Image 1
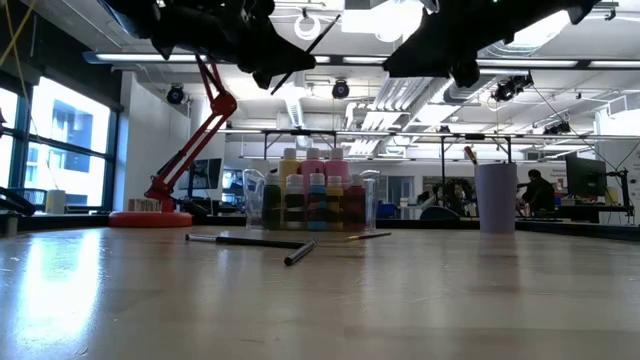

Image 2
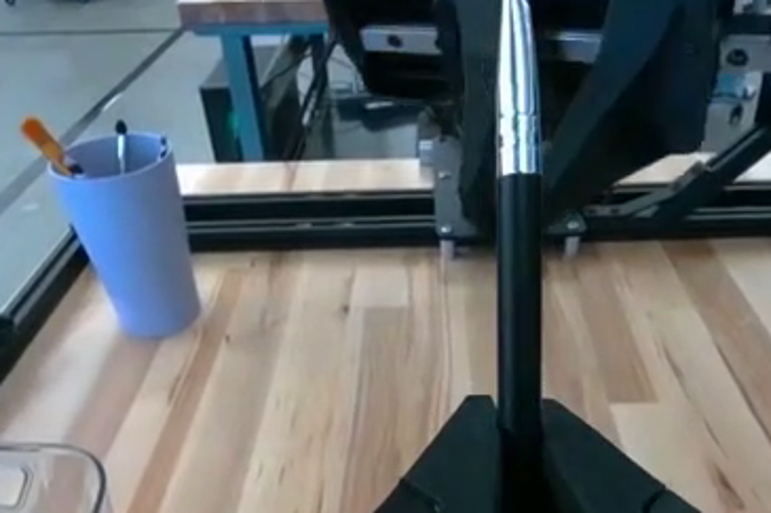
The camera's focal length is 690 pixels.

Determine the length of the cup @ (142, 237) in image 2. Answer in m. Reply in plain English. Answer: About 0.143m, I think.
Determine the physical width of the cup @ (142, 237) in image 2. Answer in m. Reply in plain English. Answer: 0.067m wide.
